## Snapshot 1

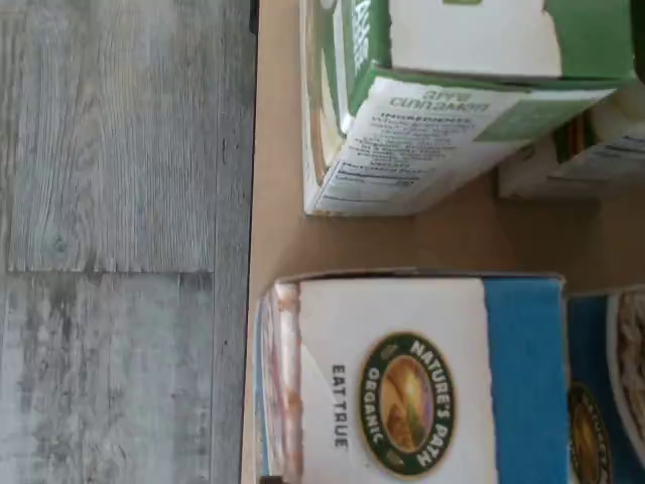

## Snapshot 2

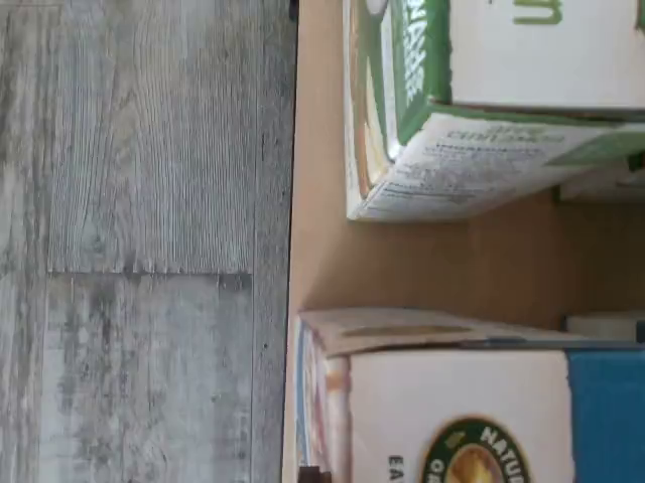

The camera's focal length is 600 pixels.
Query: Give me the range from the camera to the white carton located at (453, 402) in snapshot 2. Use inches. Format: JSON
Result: {"value_in": 4.5}
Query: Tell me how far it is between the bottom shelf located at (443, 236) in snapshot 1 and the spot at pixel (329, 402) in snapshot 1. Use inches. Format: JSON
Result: {"value_in": 9.0}
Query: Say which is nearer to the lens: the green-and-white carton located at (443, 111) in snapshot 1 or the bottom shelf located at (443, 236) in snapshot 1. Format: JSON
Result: {"value": "green-and-white carton"}
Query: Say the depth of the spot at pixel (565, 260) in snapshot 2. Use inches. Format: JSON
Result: {"value_in": 12.6}
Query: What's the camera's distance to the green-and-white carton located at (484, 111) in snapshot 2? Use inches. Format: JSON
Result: {"value_in": 4.7}
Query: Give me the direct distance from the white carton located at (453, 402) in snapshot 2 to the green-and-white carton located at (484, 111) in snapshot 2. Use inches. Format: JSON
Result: {"value_in": 2.2}
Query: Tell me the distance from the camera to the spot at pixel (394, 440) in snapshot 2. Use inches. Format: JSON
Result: {"value_in": 4.4}
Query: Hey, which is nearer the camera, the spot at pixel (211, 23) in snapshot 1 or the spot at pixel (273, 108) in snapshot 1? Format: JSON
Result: {"value": "spot at pixel (273, 108) in snapshot 1"}
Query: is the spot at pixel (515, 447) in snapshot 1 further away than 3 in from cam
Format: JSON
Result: {"value": true}
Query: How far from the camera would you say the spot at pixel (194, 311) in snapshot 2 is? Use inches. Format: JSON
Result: {"value_in": 15.5}
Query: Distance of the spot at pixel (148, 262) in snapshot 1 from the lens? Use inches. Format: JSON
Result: {"value_in": 16.0}
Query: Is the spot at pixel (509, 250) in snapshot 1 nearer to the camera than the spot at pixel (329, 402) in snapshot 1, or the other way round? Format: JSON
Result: {"value": "spot at pixel (329, 402) in snapshot 1"}
